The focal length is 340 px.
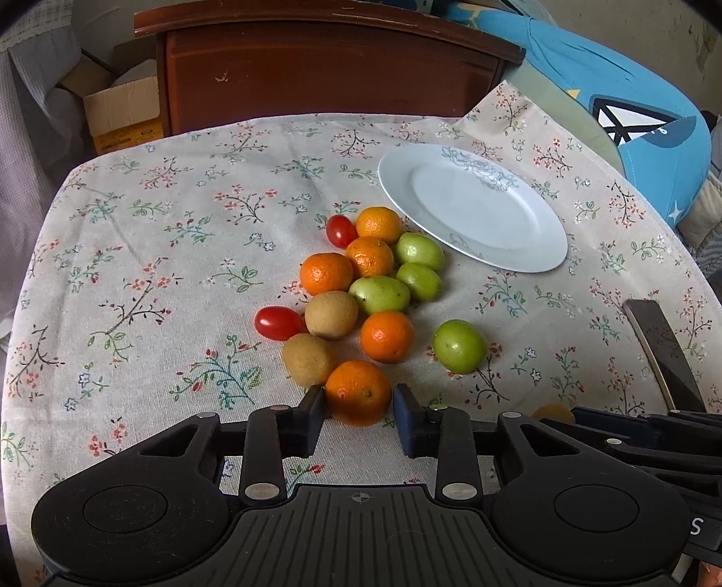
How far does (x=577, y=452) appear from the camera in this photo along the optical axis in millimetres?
66

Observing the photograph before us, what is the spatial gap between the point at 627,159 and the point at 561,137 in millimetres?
91

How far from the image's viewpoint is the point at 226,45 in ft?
0.803

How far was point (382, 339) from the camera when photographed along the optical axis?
175mm

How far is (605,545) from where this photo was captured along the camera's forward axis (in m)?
0.036

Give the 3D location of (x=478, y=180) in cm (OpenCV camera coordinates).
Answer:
(12.9, -14.6, 34.0)

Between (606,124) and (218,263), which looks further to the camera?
(606,124)

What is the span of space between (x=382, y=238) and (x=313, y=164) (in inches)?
5.40

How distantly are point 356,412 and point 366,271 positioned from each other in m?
0.092

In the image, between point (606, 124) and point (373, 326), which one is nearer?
point (373, 326)

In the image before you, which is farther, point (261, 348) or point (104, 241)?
point (104, 241)

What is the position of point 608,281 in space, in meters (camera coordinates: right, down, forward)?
(0.260, -0.032, 0.288)

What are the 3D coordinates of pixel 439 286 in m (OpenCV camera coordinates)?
(0.050, -0.016, 0.216)

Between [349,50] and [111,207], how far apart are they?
0.981ft

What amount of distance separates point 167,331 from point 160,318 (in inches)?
0.48

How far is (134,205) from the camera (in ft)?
0.771

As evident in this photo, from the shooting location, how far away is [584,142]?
1.001 feet

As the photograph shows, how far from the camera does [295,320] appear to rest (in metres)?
0.182

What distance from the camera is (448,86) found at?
376 millimetres

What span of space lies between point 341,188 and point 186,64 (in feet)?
0.735

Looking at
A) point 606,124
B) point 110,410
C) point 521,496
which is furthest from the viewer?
point 606,124

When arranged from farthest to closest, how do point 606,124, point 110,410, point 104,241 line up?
point 606,124 > point 104,241 > point 110,410

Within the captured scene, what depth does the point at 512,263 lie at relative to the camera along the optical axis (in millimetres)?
250
